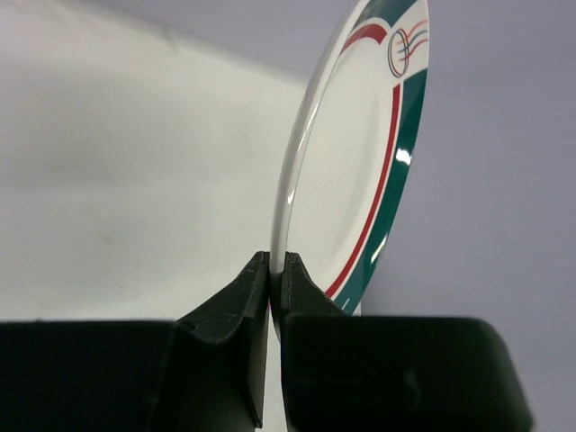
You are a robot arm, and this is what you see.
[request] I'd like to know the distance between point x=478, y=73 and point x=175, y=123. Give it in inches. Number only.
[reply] 19.4
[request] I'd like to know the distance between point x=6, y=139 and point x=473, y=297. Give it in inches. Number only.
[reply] 29.2
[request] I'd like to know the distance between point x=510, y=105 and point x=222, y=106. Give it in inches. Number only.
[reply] 20.2
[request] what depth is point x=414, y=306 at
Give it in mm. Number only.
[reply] 752
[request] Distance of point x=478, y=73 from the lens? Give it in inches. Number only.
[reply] 22.5
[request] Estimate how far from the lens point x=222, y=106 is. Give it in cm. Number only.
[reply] 43.8
